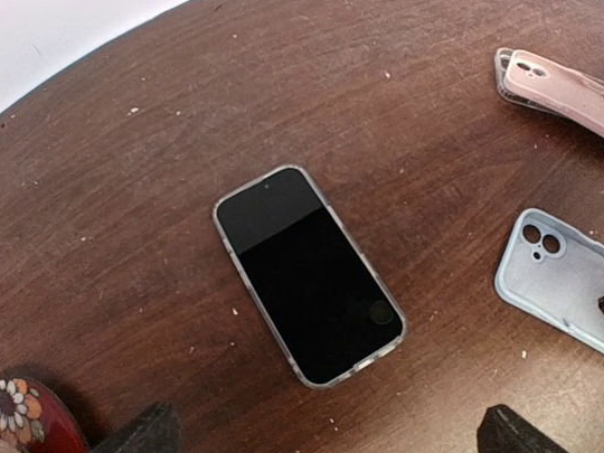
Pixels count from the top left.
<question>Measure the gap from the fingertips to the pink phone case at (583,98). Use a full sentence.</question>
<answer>The gap between the jaw tips and the pink phone case at (583,98) is about 0.379 m.</answer>
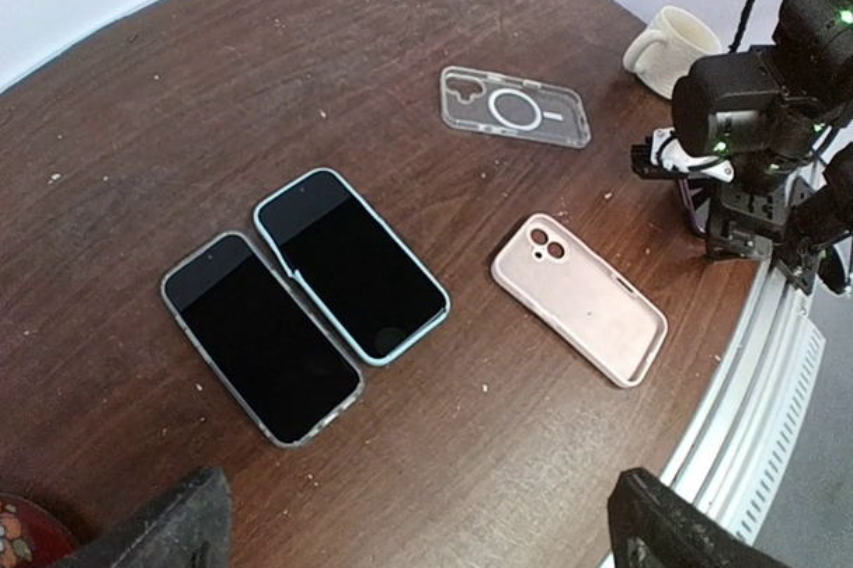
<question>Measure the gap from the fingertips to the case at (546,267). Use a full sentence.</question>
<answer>The gap between the jaw tips and the case at (546,267) is about 0.298 m.</answer>
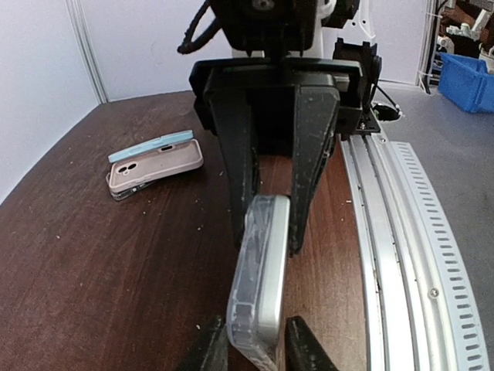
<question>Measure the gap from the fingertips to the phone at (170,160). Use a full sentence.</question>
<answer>The gap between the jaw tips and the phone at (170,160) is about 0.343 m.</answer>
